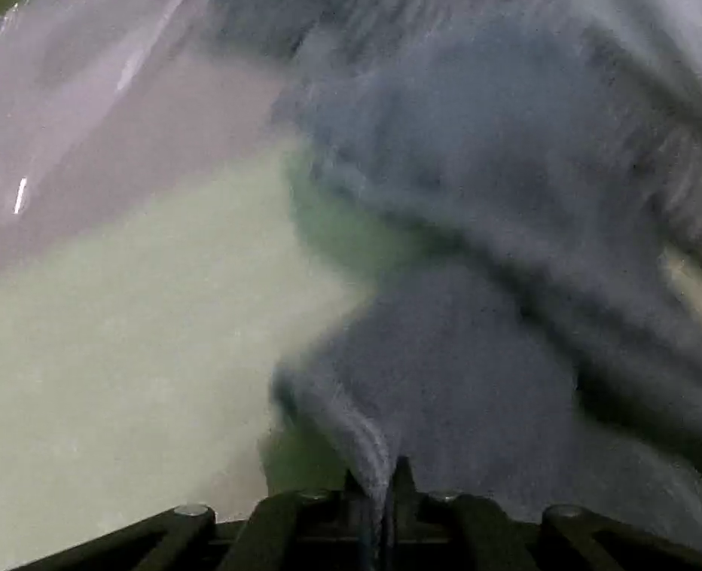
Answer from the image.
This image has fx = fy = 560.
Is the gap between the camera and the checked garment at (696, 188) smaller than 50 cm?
Yes

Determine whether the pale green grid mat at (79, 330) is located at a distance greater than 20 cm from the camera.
Yes

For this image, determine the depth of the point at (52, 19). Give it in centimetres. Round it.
36

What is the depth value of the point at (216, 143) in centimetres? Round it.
32

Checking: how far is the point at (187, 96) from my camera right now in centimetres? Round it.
34

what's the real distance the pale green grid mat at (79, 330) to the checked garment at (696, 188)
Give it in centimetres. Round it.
41

